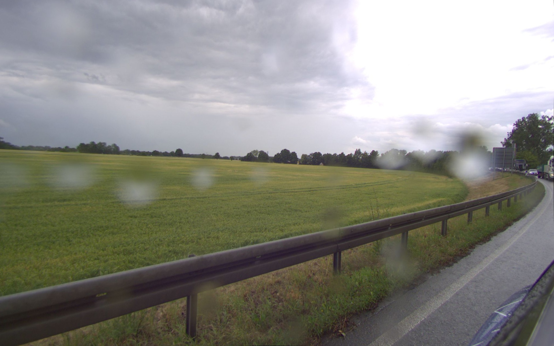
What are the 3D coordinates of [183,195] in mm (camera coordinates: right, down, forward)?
(-7111, 1925, 22679)

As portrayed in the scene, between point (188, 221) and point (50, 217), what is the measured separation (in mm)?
6169

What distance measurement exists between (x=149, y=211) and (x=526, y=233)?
48.1 feet

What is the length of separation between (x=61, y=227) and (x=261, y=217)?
831 centimetres

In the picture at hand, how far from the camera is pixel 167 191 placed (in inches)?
938

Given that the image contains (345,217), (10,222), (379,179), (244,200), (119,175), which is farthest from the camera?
(379,179)

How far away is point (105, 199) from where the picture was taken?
59.7 feet

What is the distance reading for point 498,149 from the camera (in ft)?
218

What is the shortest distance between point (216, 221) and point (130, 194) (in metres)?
11.2

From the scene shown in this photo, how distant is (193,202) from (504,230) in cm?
1604

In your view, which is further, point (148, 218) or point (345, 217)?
point (345, 217)

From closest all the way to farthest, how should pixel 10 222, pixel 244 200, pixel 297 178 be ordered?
pixel 10 222, pixel 244 200, pixel 297 178

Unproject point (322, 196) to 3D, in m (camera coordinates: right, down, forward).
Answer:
(4.37, 2.32, 25.40)

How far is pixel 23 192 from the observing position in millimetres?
19789

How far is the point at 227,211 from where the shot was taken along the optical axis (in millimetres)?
15729

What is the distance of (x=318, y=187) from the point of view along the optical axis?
3405 cm

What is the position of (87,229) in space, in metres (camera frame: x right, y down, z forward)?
(-6.88, 2.15, 10.61)

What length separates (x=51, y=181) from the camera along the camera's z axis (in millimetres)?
27952

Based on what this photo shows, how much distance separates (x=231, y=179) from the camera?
1648 inches

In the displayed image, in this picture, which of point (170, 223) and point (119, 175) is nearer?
point (170, 223)

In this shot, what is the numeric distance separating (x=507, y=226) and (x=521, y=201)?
20.6 ft

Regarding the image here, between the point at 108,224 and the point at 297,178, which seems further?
the point at 297,178

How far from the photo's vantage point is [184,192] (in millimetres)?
24009
